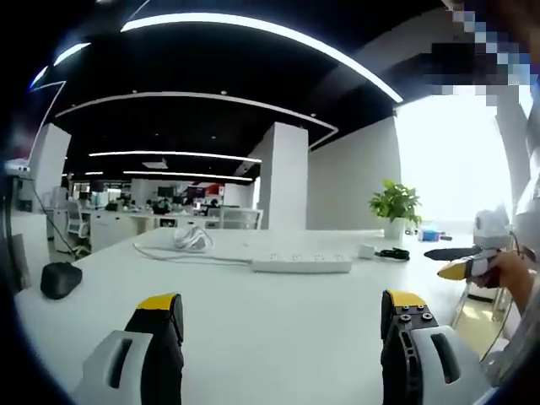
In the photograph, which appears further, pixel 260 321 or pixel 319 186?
pixel 319 186

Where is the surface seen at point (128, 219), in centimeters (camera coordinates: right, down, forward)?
(-211.1, 8.8, 185.1)

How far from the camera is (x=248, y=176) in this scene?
5.33 m

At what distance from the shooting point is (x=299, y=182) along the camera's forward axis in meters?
3.15

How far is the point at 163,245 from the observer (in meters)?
0.45

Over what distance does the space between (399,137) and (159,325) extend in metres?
3.04

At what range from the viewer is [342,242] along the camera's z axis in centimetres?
76.5

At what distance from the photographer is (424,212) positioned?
178.2cm

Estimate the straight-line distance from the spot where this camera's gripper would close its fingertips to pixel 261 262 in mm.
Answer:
222

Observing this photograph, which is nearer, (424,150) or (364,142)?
(424,150)

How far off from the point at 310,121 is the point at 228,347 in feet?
11.70

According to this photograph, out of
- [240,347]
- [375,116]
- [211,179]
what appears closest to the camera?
[240,347]

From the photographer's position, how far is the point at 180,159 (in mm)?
4620

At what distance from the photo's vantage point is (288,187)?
307.6 cm

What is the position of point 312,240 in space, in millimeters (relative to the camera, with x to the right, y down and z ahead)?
(159, 126, 830)

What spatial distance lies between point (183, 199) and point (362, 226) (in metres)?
4.52

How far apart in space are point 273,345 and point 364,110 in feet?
11.26

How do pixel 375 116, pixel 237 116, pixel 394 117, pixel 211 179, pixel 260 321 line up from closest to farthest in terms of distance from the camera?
pixel 260 321, pixel 394 117, pixel 375 116, pixel 237 116, pixel 211 179

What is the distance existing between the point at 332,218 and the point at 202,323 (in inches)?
138.75

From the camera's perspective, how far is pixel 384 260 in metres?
0.42

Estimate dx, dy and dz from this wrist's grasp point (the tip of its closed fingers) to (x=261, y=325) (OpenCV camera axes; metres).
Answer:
(-0.016, 0.064, 0.033)

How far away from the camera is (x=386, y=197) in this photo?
97.3 centimetres

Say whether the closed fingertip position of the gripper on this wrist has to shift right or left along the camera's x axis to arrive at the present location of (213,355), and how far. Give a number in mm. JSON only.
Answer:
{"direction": "left", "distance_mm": 50}

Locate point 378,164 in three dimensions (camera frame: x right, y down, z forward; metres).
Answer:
(1.599, -0.793, 2.479)

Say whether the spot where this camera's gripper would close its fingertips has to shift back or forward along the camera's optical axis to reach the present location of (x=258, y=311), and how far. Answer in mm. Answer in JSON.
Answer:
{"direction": "forward", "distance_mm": 60}

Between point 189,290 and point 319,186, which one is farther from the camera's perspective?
point 319,186

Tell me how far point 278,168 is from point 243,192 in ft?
8.91
